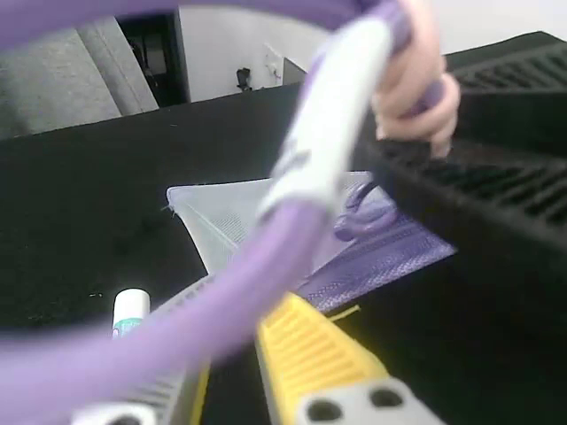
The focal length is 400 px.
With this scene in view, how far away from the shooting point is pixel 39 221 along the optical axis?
1.038 feet

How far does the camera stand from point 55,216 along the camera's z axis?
0.321 meters

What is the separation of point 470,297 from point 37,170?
1.206 feet

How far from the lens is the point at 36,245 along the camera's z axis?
0.298 metres

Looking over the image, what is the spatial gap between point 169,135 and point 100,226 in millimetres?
132

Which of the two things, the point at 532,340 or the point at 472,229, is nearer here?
the point at 472,229

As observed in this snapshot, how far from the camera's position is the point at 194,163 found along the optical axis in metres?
0.371

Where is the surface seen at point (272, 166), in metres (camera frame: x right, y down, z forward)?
(-0.001, -0.038, 0.366)

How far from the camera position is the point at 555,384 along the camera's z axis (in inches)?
8.56

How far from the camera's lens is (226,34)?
5.129ft

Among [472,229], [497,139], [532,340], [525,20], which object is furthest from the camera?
[525,20]

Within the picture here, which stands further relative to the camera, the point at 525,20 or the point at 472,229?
the point at 525,20

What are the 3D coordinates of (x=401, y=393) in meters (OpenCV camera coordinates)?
(0.025, 0.036, 0.078)

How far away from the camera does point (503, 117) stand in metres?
0.097

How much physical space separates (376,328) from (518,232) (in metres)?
0.188

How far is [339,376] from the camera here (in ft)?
0.283

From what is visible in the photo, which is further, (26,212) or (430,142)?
(26,212)

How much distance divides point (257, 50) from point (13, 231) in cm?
150.6

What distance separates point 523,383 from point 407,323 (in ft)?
0.217

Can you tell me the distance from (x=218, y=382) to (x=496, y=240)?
0.187 m

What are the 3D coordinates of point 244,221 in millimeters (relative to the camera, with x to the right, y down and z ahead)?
(-22, 11, 296)

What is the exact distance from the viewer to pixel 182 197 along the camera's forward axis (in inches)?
12.74

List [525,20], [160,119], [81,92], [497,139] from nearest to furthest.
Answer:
[497,139]
[160,119]
[525,20]
[81,92]
